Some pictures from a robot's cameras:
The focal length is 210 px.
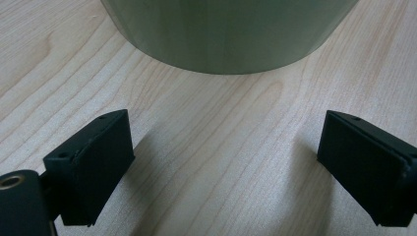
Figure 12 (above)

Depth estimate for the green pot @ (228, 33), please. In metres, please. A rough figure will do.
The camera is 0.09 m from the green pot @ (228, 33).
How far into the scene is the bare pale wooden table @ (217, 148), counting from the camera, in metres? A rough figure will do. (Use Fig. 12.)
Maybe 0.10 m.
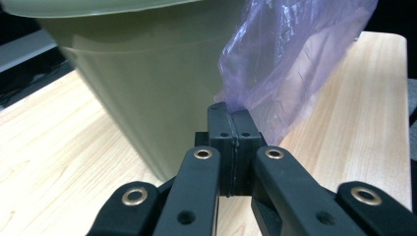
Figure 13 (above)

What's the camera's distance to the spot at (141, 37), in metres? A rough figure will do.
I'd estimate 0.10 m.
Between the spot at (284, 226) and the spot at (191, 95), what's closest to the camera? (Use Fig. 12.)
That would be the spot at (284, 226).
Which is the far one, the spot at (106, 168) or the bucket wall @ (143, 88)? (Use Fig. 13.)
The spot at (106, 168), I'd say.
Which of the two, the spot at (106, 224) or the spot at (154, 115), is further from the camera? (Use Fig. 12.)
That would be the spot at (154, 115).
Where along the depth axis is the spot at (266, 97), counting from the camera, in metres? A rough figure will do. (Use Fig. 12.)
0.11 m.
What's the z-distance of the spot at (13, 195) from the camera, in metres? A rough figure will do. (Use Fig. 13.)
The camera is 0.25 m from the spot at (13, 195).
